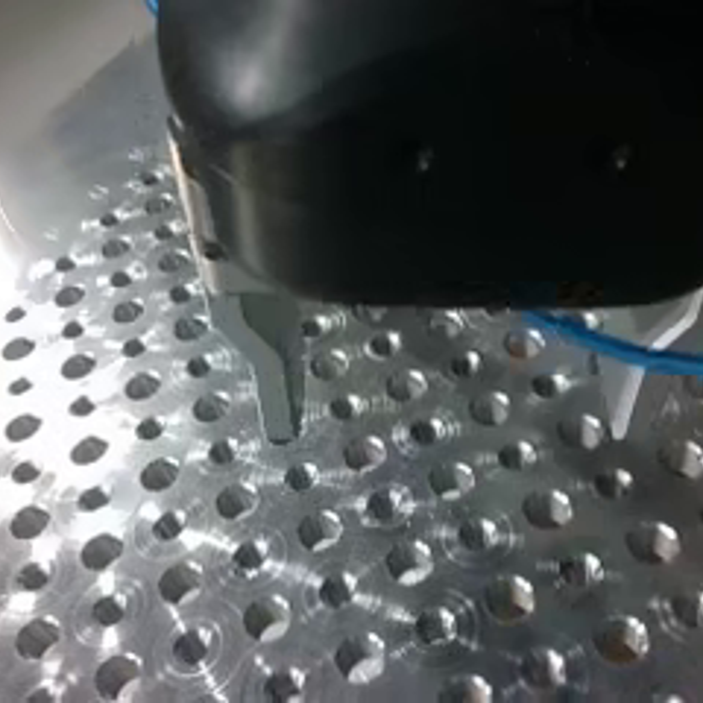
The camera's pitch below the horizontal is 45 degrees.
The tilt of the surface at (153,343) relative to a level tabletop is 0 degrees.
